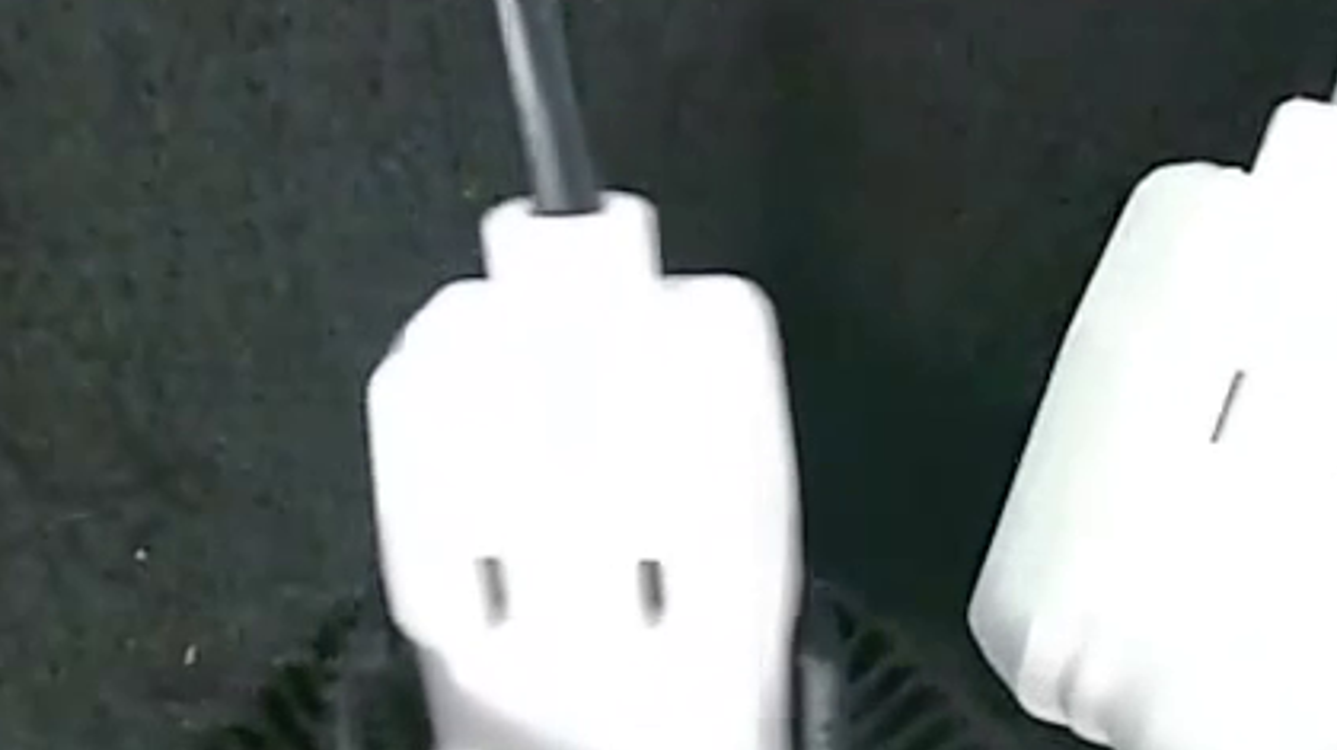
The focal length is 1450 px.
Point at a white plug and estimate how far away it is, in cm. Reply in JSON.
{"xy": [579, 413], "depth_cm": 10.9}
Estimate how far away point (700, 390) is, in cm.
10.9
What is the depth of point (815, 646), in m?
0.119
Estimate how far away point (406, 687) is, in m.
0.115
